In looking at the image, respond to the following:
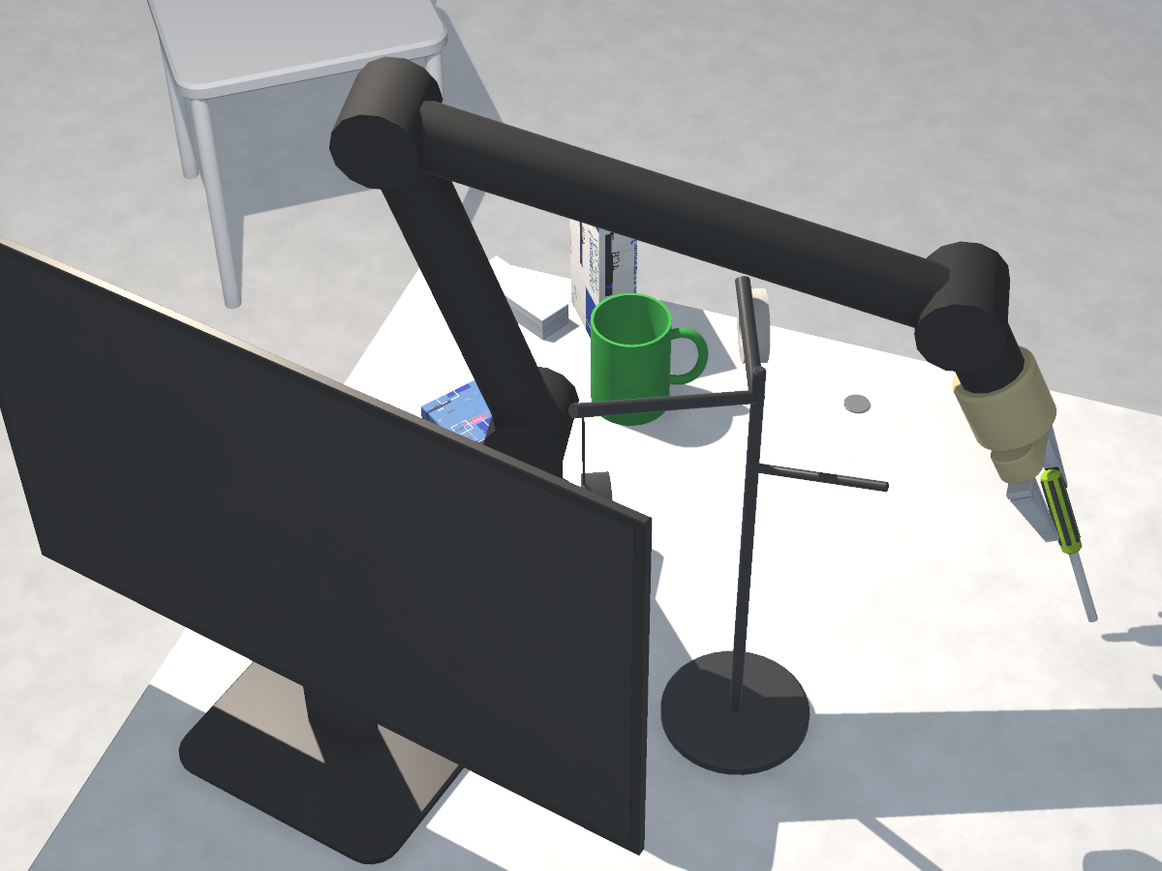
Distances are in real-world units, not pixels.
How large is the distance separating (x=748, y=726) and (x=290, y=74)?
1793 mm

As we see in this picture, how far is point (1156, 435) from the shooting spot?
2025mm

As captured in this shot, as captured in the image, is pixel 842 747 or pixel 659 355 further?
pixel 659 355

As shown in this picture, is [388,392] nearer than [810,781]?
No

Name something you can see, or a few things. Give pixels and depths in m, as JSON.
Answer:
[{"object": "mug", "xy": [636, 352], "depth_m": 1.973}, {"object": "screwdriver", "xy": [1067, 532], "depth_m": 1.807}]

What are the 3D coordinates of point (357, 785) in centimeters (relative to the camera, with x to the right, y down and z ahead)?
(-18.6, 29.2, 172.6)

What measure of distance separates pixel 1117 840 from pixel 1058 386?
5.807ft

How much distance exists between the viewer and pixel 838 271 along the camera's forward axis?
164.0 centimetres

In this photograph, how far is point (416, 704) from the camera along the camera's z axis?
1636 mm

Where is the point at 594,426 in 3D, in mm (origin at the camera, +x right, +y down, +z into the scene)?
(13, -9, 2041)

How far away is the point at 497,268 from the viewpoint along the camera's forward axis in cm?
217.1

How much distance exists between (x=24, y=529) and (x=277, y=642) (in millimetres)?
1597

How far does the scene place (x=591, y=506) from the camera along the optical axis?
53.30 inches

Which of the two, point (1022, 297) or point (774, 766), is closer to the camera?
point (774, 766)

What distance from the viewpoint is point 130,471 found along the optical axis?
5.411ft

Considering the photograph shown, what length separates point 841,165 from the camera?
12.477 ft

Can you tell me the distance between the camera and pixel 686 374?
204.8 cm

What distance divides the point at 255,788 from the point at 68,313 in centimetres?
43.8
